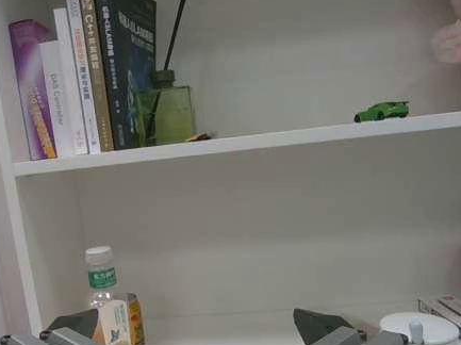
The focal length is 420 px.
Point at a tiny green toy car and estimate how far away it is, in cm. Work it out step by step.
Position in the image: (381, 111)
Edge pixels: (356, 114), (409, 107)
Size in the image = √((409 - 356)² + (114 - 107)²) = 53 px
Physical size ≈ 7.2 cm
Depth = focal length × physical size / size in the image = 420 × 7.2 / 53 = 57.1 cm
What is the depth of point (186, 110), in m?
0.66
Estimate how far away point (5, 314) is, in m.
0.91
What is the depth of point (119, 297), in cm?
63.8
